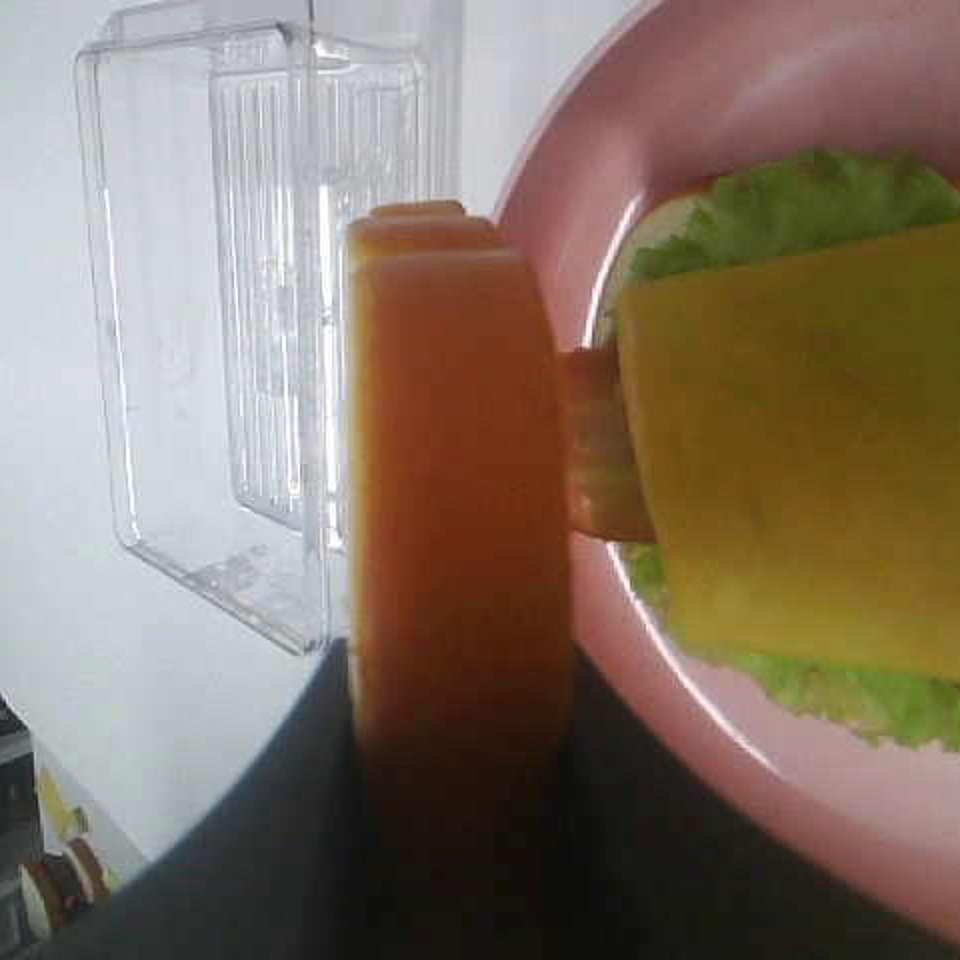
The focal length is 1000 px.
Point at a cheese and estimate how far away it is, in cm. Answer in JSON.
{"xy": [851, 411], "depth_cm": 18.3}
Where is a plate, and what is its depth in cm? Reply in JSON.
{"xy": [703, 89], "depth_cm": 21.9}
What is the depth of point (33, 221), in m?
0.528
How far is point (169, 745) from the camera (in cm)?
52.5
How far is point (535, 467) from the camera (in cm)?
8.4
